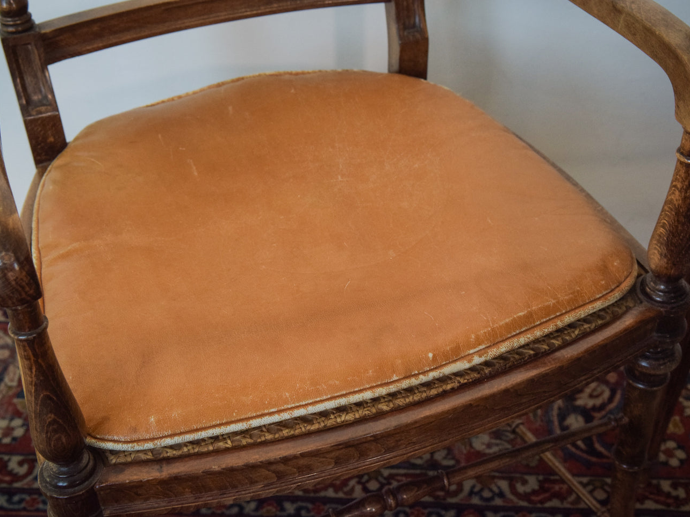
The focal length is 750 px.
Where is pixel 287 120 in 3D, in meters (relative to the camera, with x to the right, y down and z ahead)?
(-0.07, -0.16, 0.85)

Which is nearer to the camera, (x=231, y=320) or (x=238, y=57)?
(x=231, y=320)

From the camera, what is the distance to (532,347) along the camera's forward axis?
0.66m

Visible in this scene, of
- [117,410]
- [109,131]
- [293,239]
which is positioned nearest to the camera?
[117,410]

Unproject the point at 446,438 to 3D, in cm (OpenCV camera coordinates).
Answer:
(9, 16, 66)

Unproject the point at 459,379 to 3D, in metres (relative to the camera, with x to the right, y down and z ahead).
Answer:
(0.10, 0.10, 0.64)

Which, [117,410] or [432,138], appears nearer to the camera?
[117,410]

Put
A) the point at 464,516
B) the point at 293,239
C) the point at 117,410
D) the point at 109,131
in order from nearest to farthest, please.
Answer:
the point at 117,410, the point at 293,239, the point at 109,131, the point at 464,516

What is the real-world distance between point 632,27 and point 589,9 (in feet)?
0.26

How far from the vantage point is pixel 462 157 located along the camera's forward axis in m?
0.80

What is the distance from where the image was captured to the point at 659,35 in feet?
2.02

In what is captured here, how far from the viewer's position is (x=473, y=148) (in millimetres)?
806

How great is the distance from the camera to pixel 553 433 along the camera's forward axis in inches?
45.9

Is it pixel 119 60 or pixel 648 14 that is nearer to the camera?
pixel 648 14

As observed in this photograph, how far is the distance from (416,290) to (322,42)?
696 mm

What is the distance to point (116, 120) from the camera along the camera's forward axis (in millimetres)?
872

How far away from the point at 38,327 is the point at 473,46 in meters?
0.93

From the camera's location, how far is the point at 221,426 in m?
0.58

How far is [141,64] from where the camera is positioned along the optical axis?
3.99 feet

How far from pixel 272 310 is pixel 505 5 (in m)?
0.78

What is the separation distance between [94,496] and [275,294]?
0.71ft

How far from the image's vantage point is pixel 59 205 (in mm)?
750

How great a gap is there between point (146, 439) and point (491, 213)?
1.23 feet
